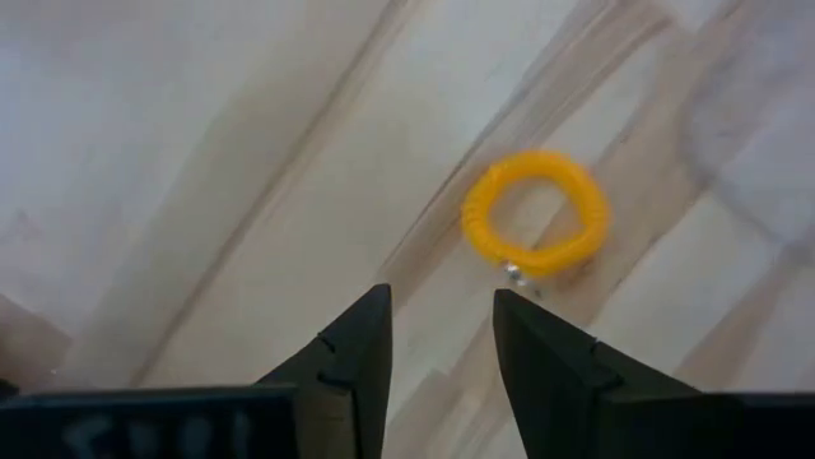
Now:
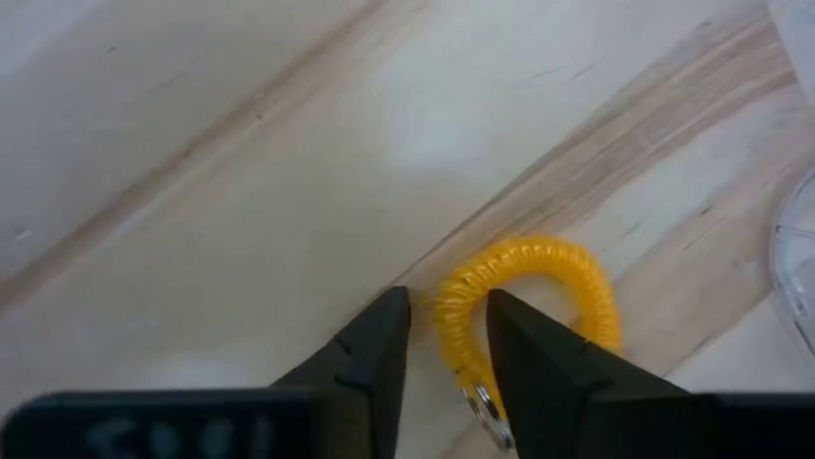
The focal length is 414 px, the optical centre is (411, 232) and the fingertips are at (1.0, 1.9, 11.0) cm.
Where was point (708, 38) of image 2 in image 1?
[587, 15]
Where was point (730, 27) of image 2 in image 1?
[599, 0]
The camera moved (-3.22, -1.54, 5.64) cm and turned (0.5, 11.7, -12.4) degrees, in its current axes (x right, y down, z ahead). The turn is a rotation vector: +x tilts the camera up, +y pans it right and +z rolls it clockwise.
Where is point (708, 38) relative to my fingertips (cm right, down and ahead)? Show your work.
Match in image 1: (587, 15)
Lens distortion: small
With the camera's turn undone = (587, 15) rotated by (-0.5, -11.7, 12.4) degrees = (532, 66)
Disparity in x = 532 - 708 = -176 px
Pixels from centre = 532 - 411 = 121 px
Depth = (focal length · move right - pixels from centre · move ahead) / disparity = (414 · (-3.22) - 121 · 5.64) / (-176) = (-1333.08 - 682.44) / (-176) = -2015.52 / (-176) = 11.5 cm
Right of the camera = (x - centre x) · depth / focal length = (708 - 411) · 11.5 / 414 = 8.2 cm
Down from the camera = (y - centre y) · depth / focal length = (38 - 232) · 11.5 / 414 = -5.4 cm
Offset = (right, down, depth) - fingertips = (8.2, -5.4, 11.5) - (1.0, 1.9, 11.0) = (7.2, -7.3, 0.5) cm
Between the fingers? no
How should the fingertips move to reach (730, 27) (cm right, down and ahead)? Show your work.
Match in image 1: (599, 0)
Lens distortion: small
With the camera's turn undone = (599, 0) rotated by (-0.5, -11.7, 12.4) degrees = (545, 56)
Disparity in x = 545 - 730 = -185 px
Pixels from centre = 545 - 411 = 134 px
Depth = (focal length · move right - pixels from centre · move ahead) / disparity = (414 · (-3.22) - 134 · 5.64) / (-185) = (-1333.08 - 755.76) / (-185) = -2088.84 / (-185) = 11.3 cm
Right of the camera = (x - centre x) · depth / focal length = (730 - 411) · 11.3 / 414 = 8.7 cm
Down from the camera = (y - centre y) · depth / focal length = (27 - 232) · 11.3 / 414 = -5.6 cm
Offset = (right, down, depth) - fingertips = (8.7, -5.6, 11.3) - (1.0, 1.9, 11.0) = (7.7, -7.5, 0.3) cm
Between the fingers? no
